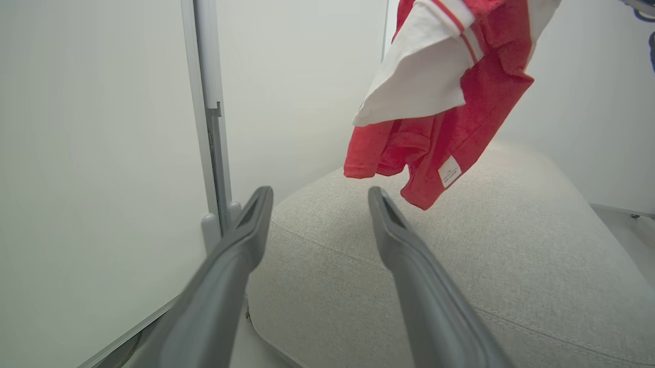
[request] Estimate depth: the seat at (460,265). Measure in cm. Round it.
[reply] The z-distance from the camera to the seat at (460,265) is 29cm.
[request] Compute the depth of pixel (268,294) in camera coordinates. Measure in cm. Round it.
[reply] Seen from the camera, pixel (268,294) lies at a depth of 41cm.
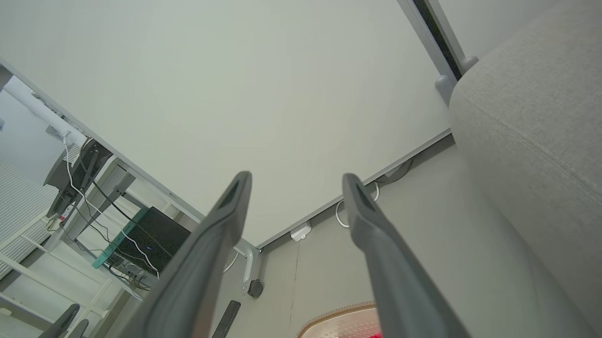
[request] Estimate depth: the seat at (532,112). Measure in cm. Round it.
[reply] The z-distance from the camera to the seat at (532,112) is 24cm.
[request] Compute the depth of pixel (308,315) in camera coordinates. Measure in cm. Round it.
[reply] Seen from the camera, pixel (308,315) lies at a depth of 70cm.
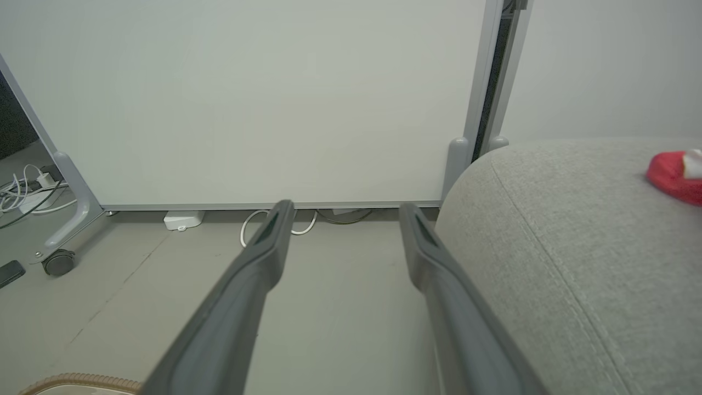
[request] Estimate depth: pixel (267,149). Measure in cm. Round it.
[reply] The z-distance from the camera to pixel (267,149) is 61cm.
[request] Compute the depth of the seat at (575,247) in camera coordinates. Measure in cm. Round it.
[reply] Seen from the camera, the seat at (575,247) lies at a depth of 17cm.
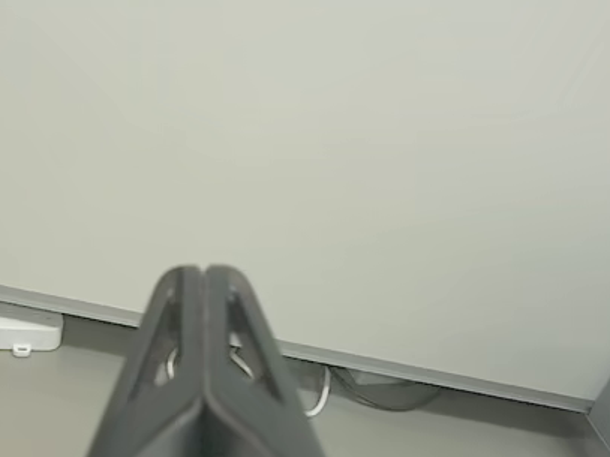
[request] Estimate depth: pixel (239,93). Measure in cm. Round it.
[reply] The z-distance from the camera to pixel (239,93) is 71cm.
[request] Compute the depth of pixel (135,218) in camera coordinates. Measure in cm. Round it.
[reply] Seen from the camera, pixel (135,218) lies at a depth of 76cm.
